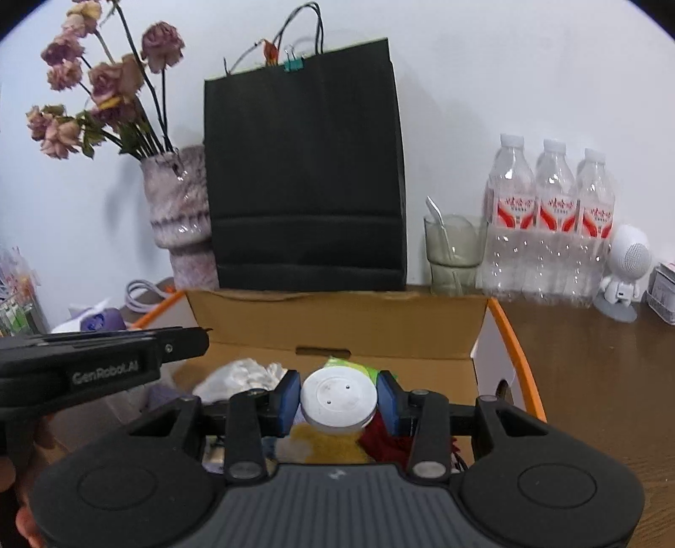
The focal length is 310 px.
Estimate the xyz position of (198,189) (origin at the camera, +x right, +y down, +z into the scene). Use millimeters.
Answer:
(-203, -166, 402)

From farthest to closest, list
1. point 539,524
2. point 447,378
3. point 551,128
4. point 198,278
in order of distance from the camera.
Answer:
point 198,278 > point 551,128 > point 447,378 > point 539,524

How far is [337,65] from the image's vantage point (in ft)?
0.874

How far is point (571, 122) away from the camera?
0.933 feet

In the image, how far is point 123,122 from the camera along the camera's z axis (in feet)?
0.954

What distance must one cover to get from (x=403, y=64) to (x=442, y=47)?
6.2 cm

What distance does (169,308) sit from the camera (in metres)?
0.302

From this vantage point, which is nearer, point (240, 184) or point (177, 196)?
point (240, 184)

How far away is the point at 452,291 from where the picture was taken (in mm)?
395

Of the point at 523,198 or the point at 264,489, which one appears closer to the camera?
the point at 264,489

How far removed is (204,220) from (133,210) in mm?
323

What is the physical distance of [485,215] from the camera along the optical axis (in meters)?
0.384

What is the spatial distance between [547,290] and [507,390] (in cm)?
27.4

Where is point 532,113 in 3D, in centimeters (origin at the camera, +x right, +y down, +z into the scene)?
(26.0, -25.6, 30.2)

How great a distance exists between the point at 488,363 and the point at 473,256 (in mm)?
183

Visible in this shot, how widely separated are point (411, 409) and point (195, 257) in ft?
1.450

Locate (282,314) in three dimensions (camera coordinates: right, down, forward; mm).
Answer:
(-56, 10, 310)

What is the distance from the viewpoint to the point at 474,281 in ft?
1.270

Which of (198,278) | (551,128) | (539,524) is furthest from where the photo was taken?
(198,278)

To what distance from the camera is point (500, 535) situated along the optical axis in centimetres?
3.5

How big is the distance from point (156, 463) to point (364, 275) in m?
0.326

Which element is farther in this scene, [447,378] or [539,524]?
[447,378]

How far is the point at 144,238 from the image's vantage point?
59.9cm
